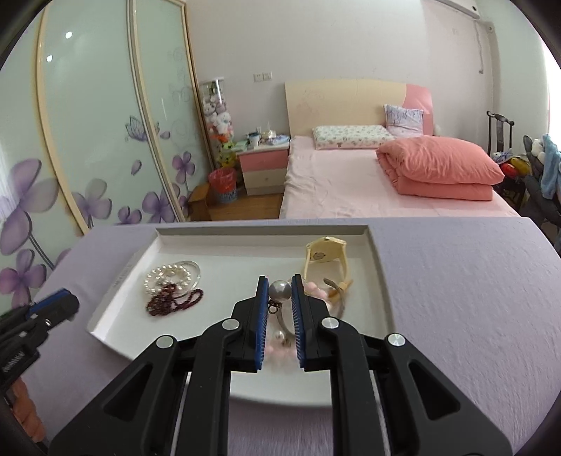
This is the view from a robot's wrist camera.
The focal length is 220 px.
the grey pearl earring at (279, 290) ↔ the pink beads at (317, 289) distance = 0.079m
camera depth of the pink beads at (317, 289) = 0.190m
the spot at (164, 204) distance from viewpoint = 1.466m
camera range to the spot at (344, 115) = 1.766m
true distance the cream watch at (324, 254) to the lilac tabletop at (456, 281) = 0.180m
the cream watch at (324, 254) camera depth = 0.250m
